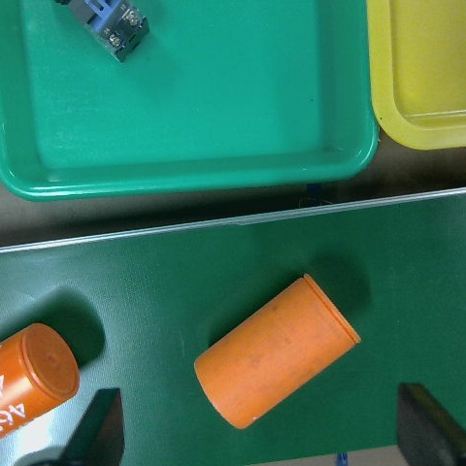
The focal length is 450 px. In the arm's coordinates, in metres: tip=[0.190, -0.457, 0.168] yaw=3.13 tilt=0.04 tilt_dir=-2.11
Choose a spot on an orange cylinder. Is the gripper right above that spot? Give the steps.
Orange cylinder: at (25, 376)
Going straight down, the gripper lands at: (241, 323)
Offset right in the picture ≈ -0.113 m
Offset up in the picture ≈ -0.018 m
Picture right, in the arm's axes = (cos(yaw), sin(yaw)) = (cos(3.13), sin(3.13)) = (-1.000, 0.012)
Picture up, in the arm's axes = (-sin(yaw), cos(yaw)) = (-0.012, -1.000)
Move = offset right × picture right + offset up × picture up = -0.113 × (-1.000, 0.012) + (-0.018) × (-0.012, -1.000) = (0.113, 0.017) m
Target = tip + move = (0.190, -0.457) + (0.113, 0.017) = (0.303, -0.440) m
Distance to move = √(0.113² + 0.017²) = 0.114 m
Lined up (within 0.02 m)? 0.114 ≥ 0.02, so no
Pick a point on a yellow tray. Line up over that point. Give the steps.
Yellow tray: at (450, 60)
Going straight down, the gripper lands at: (241, 323)
Offset right in the picture ≈ 0.153 m
Offset up in the picture ≈ 0.161 m
Picture right, in the arm's axes = (cos(yaw), sin(yaw)) = (cos(3.13), sin(3.13)) = (-1.000, 0.012)
Picture up, in the arm's axes = (-sin(yaw), cos(yaw)) = (-0.012, -1.000)
Move = offset right × picture right + offset up × picture up = 0.153 × (-1.000, 0.012) + 0.161 × (-0.012, -1.000) = (-0.155, -0.159) m
Target = tip + move = (0.190, -0.457) + (-0.155, -0.159) = (0.035, -0.616) m
Distance to move = √((-0.155)² + (-0.159)²) = 0.222 m
Lined up to begin with (within 0.02 m)? 0.222 ≥ 0.02, so no
